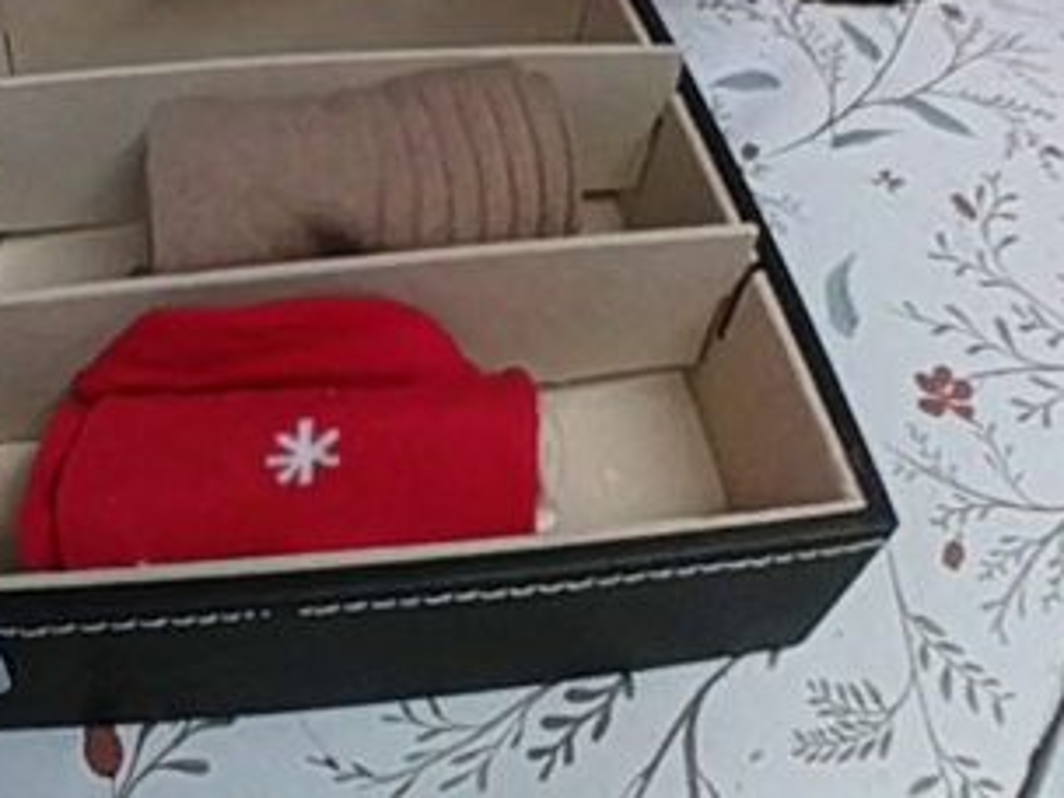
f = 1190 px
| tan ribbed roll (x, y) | (x=362, y=166) |
